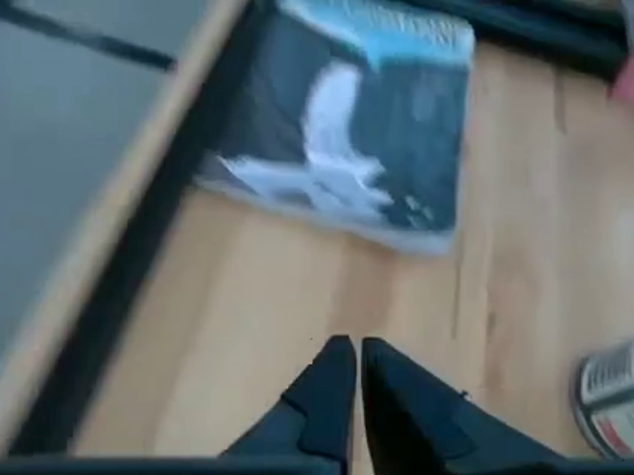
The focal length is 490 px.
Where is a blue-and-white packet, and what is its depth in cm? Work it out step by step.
Location: (349, 123)
Opposite edges: (249, 77), (460, 144)
Size in the image = √((460 - 249)² + (144 - 77)²) = 221 px
True size ≈ 15.2 cm
Distance = focal length · true size / size in the image = 490 · 15.2 / 221 = 33.7 cm
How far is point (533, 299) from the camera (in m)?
0.30
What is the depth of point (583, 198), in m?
0.34
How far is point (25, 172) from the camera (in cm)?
120.6
